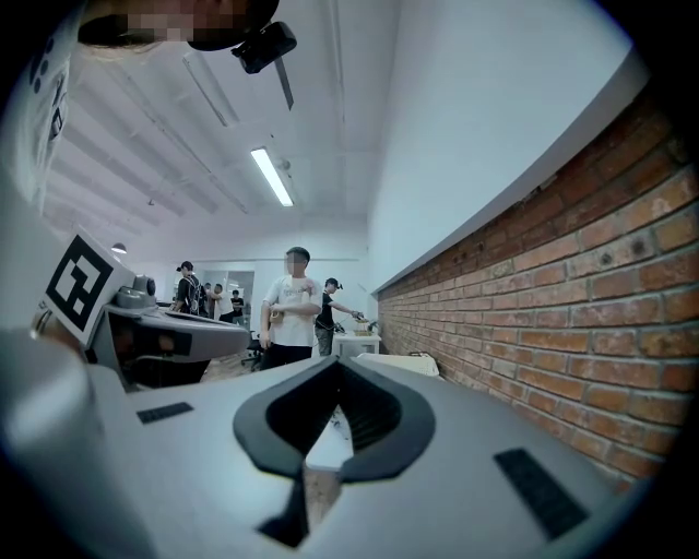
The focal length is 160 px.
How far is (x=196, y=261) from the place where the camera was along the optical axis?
3497 mm

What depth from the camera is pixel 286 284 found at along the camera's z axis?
1.399 meters

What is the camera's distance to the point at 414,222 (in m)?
0.950

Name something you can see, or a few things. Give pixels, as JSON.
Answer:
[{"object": "brick wall", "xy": [567, 306]}]

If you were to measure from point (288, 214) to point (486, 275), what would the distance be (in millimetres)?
3815

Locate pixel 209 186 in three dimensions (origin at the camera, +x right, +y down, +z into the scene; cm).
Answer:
(-282.2, -198.1, 266.7)

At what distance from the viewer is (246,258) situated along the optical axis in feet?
11.397

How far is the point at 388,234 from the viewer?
165.2 centimetres

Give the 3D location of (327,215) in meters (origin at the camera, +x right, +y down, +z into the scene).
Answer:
(-0.328, -1.412, 3.517)

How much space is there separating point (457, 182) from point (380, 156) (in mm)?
1750

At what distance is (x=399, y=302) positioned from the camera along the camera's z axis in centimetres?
176.7

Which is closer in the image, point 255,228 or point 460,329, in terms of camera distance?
point 460,329

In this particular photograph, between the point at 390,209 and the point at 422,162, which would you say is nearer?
the point at 422,162

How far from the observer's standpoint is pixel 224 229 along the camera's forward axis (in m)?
3.575

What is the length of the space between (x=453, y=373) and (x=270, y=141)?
3105mm

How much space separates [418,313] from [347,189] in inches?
96.49

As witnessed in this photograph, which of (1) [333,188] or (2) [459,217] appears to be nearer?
(2) [459,217]

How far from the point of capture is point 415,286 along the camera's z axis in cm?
131.2
